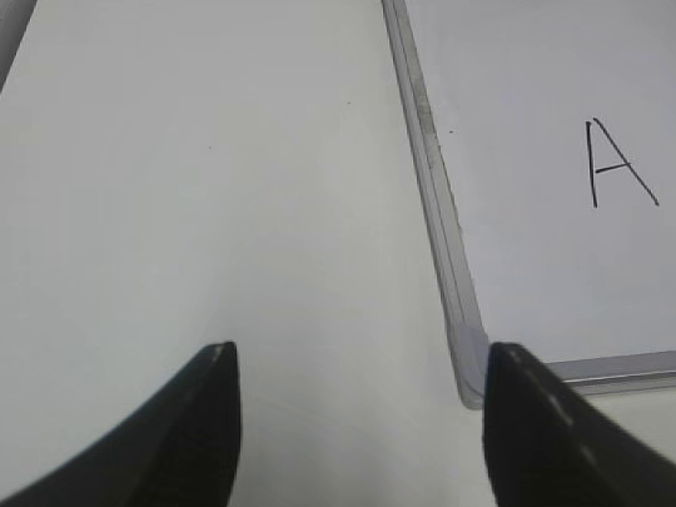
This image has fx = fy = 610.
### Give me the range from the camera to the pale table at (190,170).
Roughly 47.0 cm.

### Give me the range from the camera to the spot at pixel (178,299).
Roughly 40.5 cm.

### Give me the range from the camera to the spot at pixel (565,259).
Roughly 39.3 cm.

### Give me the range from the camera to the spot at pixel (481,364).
Roughly 35.8 cm.

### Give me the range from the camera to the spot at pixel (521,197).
Roughly 42.4 cm.

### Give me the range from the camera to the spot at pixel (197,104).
Roughly 51.1 cm.

